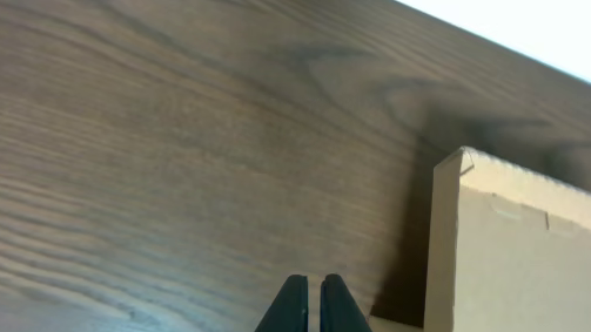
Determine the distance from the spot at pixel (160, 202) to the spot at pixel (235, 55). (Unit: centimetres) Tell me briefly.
It comes to 14.4 cm.

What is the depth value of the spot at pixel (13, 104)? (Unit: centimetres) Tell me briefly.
Approximately 30.5 cm.

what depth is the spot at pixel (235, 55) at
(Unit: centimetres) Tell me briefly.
Roughly 34.6 cm.

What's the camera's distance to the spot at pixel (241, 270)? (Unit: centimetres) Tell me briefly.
32.6 cm, roughly.

